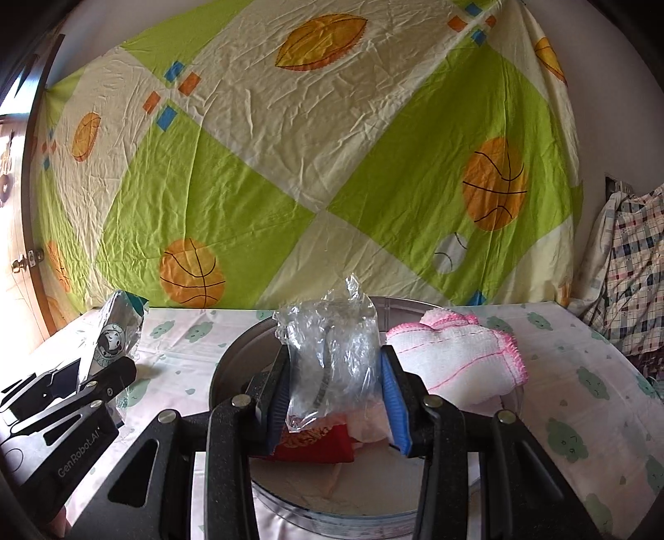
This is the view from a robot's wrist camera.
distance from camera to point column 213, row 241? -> 38.4 cm
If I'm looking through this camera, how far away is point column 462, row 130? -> 31.9 cm
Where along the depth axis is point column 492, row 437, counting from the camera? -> 5.7 cm
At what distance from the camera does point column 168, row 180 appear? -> 34.1 cm
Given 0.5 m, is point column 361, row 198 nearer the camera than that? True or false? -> true
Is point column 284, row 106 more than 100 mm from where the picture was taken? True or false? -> true
